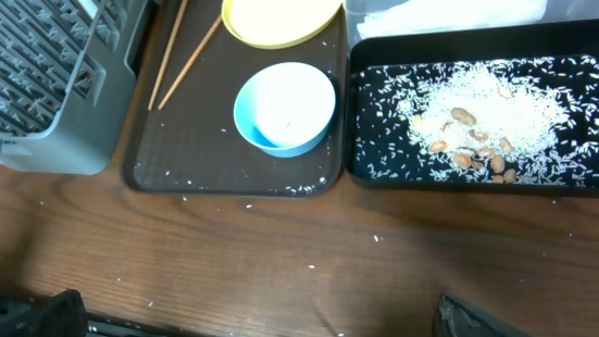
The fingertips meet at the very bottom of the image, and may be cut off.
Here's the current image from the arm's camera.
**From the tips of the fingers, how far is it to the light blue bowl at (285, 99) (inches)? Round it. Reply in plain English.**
Right now, the light blue bowl at (285, 99) is 15 inches from the gripper tips.

